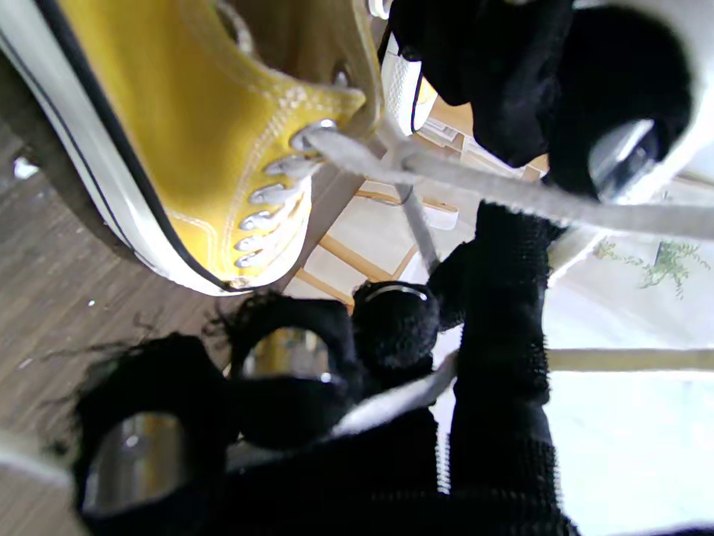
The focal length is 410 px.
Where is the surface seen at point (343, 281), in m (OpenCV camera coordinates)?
(-0.015, 0.016, 0.454)

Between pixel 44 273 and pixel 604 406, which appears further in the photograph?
pixel 604 406

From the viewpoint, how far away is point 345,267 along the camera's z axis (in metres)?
0.464

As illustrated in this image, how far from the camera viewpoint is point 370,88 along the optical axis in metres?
0.094

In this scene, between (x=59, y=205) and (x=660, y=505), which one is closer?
(x=59, y=205)

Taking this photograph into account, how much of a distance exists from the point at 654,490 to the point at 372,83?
535mm

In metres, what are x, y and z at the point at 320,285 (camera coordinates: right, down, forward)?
(-0.041, 0.020, 0.449)

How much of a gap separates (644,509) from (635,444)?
0.207ft

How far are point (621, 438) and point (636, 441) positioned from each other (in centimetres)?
1.9

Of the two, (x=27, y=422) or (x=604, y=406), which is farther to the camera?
(x=604, y=406)

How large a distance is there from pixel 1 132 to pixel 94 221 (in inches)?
2.06

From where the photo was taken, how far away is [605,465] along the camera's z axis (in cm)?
43.1

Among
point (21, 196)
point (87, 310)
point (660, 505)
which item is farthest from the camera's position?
point (660, 505)

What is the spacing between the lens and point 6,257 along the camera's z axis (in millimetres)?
119

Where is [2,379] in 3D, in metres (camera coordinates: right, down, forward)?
(-0.131, 0.041, 0.143)

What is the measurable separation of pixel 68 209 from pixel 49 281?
0.029 m

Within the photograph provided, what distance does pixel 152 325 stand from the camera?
241 millimetres

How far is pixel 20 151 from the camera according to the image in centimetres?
10.6

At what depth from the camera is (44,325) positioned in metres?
0.150

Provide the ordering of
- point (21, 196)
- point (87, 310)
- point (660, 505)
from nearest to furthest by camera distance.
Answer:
point (21, 196), point (87, 310), point (660, 505)

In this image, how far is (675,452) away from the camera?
17.99 inches

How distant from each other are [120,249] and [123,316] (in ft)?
0.160

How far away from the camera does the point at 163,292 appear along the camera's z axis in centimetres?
23.5
